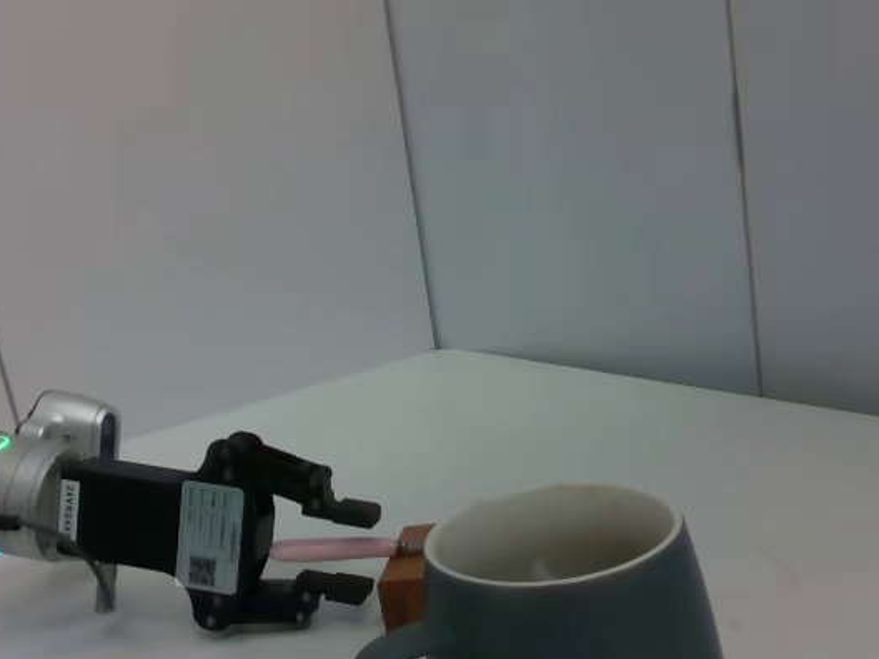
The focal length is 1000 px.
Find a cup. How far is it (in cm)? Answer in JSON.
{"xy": [566, 633], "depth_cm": 27.3}
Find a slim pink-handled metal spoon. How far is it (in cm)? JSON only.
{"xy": [305, 549], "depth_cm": 45.4}
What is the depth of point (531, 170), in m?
0.84
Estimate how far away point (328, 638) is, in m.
0.46
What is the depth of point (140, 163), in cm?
83.8
